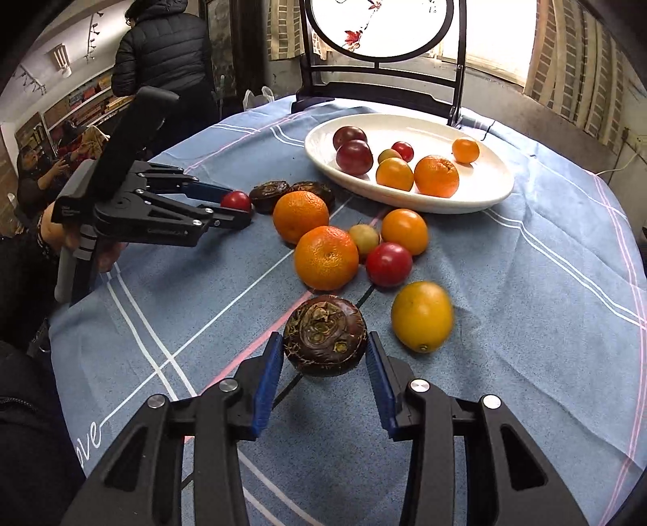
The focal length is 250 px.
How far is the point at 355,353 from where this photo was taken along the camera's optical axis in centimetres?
11.2

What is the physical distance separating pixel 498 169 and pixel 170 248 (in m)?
0.385

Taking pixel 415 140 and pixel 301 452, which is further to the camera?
pixel 415 140

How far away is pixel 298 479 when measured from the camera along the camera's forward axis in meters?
0.095

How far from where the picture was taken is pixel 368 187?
7.54 inches

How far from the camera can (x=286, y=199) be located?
0.183 metres

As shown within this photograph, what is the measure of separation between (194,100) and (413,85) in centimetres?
102.5

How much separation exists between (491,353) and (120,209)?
0.831 feet

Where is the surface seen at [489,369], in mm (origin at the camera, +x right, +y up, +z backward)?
(99, -56, -119)

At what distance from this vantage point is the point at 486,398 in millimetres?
65

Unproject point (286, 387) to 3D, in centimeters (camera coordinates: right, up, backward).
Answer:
(-2.2, -6.4, -13.2)

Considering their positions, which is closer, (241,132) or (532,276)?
(532,276)

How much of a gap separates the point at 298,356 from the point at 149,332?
0.128 metres

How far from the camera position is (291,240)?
7.63 inches

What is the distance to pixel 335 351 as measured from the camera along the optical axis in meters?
0.110

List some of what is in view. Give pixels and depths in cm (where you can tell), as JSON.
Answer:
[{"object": "red tomato", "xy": [389, 263], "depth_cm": 15.7}, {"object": "dark jacket", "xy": [161, 53]}, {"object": "dark brown water chestnut", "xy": [324, 336]}, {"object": "yellow fruit", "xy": [421, 316], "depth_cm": 12.3}]

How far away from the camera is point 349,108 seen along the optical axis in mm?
439

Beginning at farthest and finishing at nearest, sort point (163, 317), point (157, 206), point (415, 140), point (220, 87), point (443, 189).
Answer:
1. point (220, 87)
2. point (415, 140)
3. point (443, 189)
4. point (163, 317)
5. point (157, 206)
